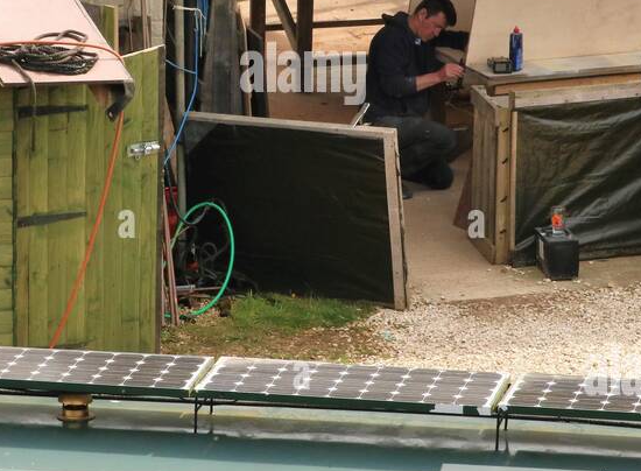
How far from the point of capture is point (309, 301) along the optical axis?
45.2ft

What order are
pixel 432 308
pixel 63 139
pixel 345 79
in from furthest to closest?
pixel 345 79 > pixel 432 308 > pixel 63 139

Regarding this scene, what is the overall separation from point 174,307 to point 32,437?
5.54 meters

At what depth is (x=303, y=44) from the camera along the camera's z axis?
56.8ft

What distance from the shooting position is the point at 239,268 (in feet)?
45.8

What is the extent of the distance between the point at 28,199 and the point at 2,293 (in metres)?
0.59

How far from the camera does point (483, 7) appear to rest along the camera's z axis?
1483 cm

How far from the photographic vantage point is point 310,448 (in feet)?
24.9

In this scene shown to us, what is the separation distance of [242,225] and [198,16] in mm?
1561

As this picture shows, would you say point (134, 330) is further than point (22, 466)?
Yes

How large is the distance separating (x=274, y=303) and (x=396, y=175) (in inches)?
50.1

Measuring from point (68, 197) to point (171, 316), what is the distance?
1754mm

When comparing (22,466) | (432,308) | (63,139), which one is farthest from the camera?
(432,308)

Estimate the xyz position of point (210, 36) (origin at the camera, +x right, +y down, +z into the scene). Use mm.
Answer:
(-822, -1482, 14119)

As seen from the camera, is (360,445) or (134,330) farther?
(134,330)

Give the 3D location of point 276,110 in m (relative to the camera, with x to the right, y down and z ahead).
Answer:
(-0.40, -1.15, 17.41)

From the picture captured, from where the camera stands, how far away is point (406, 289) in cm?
1371

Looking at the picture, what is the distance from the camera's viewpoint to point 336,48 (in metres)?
19.9

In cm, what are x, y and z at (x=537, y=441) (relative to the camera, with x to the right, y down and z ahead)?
(86, 82, 762)

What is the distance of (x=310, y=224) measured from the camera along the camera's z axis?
13.8m

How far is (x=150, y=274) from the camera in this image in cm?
1215

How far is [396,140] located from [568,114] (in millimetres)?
1416
